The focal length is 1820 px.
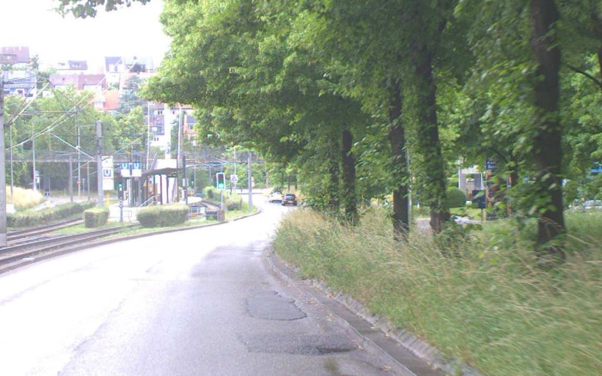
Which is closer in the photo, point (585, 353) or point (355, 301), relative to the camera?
point (585, 353)

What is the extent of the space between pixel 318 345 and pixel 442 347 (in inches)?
121

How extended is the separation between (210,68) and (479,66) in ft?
57.0

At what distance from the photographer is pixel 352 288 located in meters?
29.2

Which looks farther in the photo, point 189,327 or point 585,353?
point 189,327

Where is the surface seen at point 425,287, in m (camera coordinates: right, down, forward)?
(1.37, 1.09, 20.17)

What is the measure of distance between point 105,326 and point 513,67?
647 cm

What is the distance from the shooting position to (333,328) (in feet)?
76.5

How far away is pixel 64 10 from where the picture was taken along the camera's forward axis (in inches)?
958

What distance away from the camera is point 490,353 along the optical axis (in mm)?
14991

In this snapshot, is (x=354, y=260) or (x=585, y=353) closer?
(x=585, y=353)

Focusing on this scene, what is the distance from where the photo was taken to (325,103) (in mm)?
40354

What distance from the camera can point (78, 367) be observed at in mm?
17300

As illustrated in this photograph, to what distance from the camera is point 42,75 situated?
2861 inches

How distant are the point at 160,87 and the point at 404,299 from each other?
67.4ft

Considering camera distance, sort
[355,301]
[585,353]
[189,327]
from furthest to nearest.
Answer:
[355,301] → [189,327] → [585,353]

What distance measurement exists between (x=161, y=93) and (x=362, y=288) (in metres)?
14.4

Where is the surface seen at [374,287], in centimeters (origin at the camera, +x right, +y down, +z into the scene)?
(108, 147, 2693)

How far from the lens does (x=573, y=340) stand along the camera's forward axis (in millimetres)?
11254

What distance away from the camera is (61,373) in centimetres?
1670

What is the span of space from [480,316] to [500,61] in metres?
5.34

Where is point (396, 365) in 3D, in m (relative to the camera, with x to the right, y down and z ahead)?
(0.94, 1.71, 17.76)

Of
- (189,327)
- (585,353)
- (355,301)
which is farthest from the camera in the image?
(355,301)
